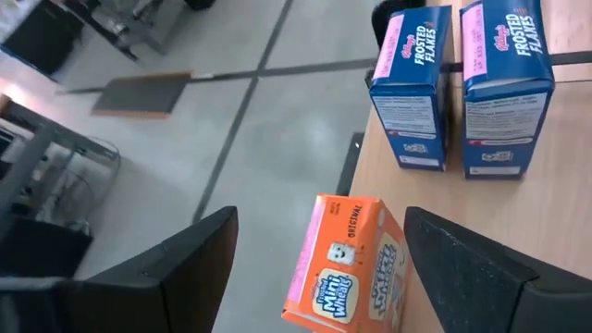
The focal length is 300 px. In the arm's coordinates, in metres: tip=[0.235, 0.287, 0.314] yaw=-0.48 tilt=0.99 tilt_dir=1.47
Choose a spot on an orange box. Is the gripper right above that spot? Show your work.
Orange box: pixel (347, 268)
Going straight down, the gripper lands at: (374, 257)
Gap right in the picture ≈ -0.012 m
Gap up in the picture ≈ -0.006 m
Picture right, in the arm's axes = (cos(yaw), sin(yaw)) = (cos(-0.48), sin(-0.48)) = (0.887, -0.462)
Picture up, in the arm's axes = (-sin(yaw), cos(yaw)) = (0.462, 0.887)
Move = gap right × picture right + gap up × picture up = -0.012 × (0.887, -0.462) + (-0.006) × (0.462, 0.887) = (-0.013, 0.000) m
Target = tip + move = (0.235, 0.287) + (-0.013, 0.000) = (0.222, 0.287) m
Distance to move = √((-0.013)² + 0.000²) = 0.013 m
Lined up (within 0.02 m)? 0.013 < 0.02, so yes
